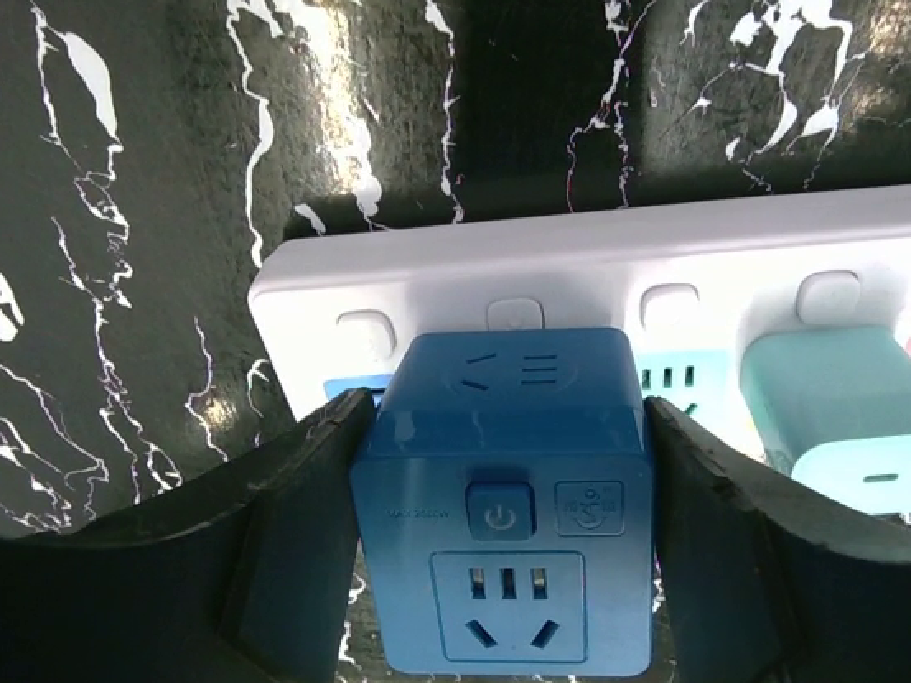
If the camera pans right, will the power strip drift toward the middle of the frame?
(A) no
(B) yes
(B)
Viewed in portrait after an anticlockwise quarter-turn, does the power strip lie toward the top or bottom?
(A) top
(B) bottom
(A)
